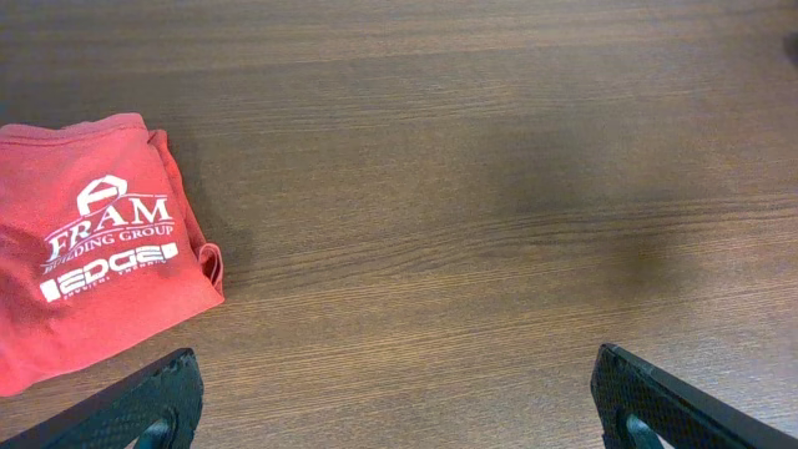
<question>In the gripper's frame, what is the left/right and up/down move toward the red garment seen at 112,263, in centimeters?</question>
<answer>21.2 cm to the left, 8.3 cm down</answer>
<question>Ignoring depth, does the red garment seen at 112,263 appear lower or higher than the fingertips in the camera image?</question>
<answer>higher</answer>
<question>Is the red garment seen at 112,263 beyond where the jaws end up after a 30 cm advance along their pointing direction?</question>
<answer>no</answer>
